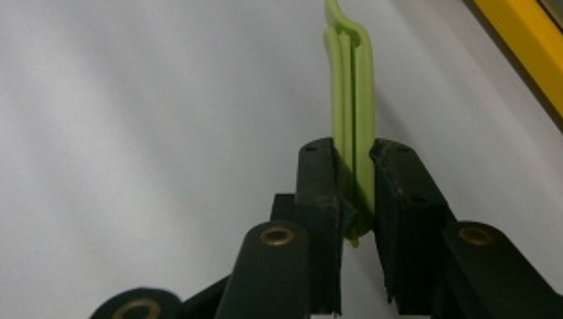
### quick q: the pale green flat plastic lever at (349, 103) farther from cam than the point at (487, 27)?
No

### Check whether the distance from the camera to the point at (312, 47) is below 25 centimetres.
Yes

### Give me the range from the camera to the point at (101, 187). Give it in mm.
153 millimetres or so.

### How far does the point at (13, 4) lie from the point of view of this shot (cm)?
16.9 centimetres, roughly.

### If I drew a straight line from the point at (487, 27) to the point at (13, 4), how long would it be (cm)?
They're about 19.8 centimetres apart.

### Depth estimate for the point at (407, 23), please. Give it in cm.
17.1 centimetres from the camera.

